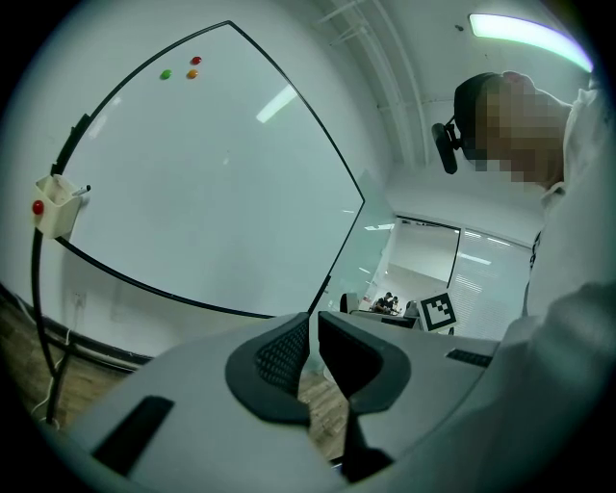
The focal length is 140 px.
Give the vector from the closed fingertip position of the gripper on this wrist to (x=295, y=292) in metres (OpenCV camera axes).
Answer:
(-0.078, 0.194, 0.603)

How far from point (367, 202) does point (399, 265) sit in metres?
2.11

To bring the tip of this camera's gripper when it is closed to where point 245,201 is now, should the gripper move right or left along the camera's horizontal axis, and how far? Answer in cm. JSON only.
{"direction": "left", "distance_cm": 21.5}

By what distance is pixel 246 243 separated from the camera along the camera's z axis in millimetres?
484

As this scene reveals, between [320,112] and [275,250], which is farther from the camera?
[320,112]

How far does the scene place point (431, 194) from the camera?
1704 mm

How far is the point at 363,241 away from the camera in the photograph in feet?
4.61

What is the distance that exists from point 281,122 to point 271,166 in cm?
17.9

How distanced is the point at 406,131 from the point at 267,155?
2.13 meters

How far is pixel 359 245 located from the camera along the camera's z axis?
4.474 feet

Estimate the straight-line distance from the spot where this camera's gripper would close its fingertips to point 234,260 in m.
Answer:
0.44

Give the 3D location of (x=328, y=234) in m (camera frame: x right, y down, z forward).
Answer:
(0.108, -0.049, 0.787)

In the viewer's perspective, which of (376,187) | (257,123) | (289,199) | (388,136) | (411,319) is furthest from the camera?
(388,136)

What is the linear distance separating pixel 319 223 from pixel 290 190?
232 millimetres

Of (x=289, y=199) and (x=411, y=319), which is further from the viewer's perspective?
(x=289, y=199)

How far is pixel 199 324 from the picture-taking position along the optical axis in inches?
23.11

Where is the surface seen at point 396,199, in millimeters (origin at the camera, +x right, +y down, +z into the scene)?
(1326, -666, 1975)

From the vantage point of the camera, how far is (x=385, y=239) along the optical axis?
1.80 metres

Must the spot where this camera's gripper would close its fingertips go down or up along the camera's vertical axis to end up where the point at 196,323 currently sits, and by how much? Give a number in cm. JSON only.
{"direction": "down", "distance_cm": 35.2}

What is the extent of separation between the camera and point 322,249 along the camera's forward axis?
0.78 m

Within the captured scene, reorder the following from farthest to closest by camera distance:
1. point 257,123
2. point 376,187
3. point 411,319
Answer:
point 376,187 → point 257,123 → point 411,319

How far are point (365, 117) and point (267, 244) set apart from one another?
1926 mm

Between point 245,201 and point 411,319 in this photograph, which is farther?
point 245,201

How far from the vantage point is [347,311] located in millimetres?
270

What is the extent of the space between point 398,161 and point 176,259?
10.056 ft

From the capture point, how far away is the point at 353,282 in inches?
58.06

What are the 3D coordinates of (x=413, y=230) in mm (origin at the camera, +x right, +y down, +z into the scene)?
(2368, -291, 2884)
